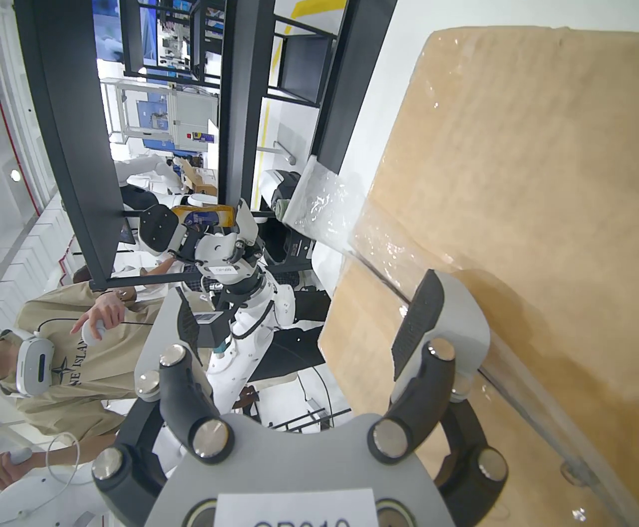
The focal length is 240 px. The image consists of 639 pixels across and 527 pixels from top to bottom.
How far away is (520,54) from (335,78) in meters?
0.894

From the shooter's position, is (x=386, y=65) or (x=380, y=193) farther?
(x=386, y=65)

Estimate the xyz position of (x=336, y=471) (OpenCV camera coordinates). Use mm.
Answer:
(6, 45, 53)

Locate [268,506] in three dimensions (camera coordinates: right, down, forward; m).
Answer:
(-0.008, 0.048, 0.048)

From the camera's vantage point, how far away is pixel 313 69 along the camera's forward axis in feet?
4.318

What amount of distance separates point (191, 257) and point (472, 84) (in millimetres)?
306

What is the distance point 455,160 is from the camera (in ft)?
0.325

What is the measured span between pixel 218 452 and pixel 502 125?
0.440ft

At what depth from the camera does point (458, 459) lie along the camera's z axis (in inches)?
2.74

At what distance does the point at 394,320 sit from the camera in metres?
0.149

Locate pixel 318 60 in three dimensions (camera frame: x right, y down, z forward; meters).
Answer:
(0.059, -1.186, 1.269)

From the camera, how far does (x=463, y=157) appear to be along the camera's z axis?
0.096 m

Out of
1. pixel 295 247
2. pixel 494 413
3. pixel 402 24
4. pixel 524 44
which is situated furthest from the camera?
pixel 295 247

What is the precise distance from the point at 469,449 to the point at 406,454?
32mm

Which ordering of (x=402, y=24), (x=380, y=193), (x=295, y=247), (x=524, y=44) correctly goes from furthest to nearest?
1. (x=295, y=247)
2. (x=402, y=24)
3. (x=380, y=193)
4. (x=524, y=44)

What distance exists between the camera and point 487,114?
84 mm

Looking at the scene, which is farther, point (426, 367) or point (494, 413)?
point (494, 413)

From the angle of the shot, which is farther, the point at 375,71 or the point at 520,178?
the point at 375,71

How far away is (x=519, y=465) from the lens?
8.8 cm

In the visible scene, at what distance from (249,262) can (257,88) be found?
1.156 feet

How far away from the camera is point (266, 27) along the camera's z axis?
371 millimetres

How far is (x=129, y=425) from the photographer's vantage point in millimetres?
72

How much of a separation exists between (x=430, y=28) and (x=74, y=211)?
65.3 centimetres
